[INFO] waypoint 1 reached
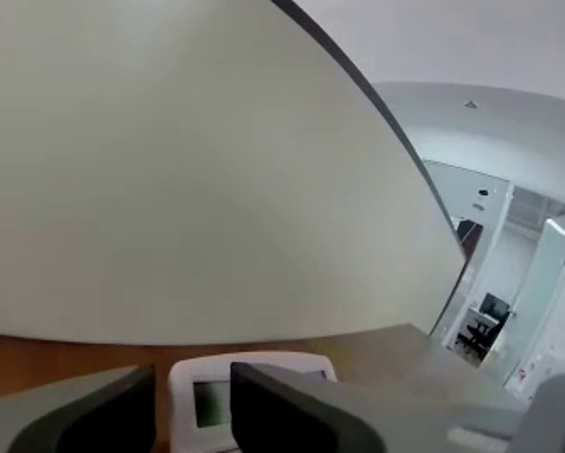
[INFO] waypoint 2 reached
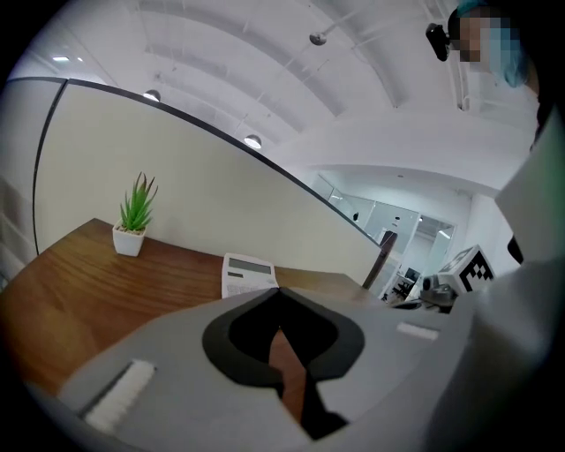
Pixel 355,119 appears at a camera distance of 226cm.
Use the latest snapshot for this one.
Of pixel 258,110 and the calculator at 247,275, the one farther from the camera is pixel 258,110.
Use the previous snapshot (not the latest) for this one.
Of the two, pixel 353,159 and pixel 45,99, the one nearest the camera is pixel 45,99.
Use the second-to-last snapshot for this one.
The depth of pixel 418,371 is 36cm.
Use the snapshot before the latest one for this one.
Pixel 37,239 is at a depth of 9cm.
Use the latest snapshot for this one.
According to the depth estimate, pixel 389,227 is 296cm from the camera.
